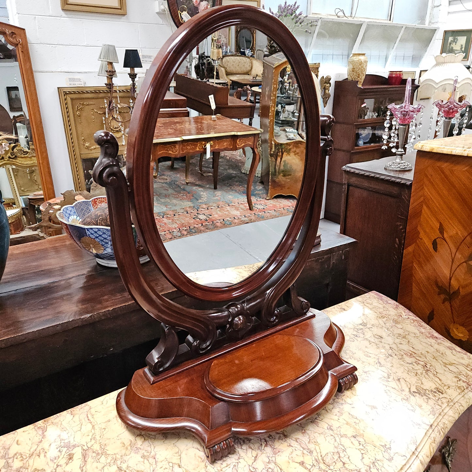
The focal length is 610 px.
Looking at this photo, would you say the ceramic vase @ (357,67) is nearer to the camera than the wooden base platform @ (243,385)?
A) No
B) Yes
A) No
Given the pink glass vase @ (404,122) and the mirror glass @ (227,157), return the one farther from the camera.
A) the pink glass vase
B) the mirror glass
A) the pink glass vase
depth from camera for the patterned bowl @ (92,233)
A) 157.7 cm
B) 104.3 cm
A) 157.7 cm
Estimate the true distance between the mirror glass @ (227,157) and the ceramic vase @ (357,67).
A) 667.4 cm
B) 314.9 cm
B) 314.9 cm
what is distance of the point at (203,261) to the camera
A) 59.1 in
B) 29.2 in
A) 59.1 in
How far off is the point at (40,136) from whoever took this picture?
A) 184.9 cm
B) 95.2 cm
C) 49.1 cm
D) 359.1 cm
D) 359.1 cm
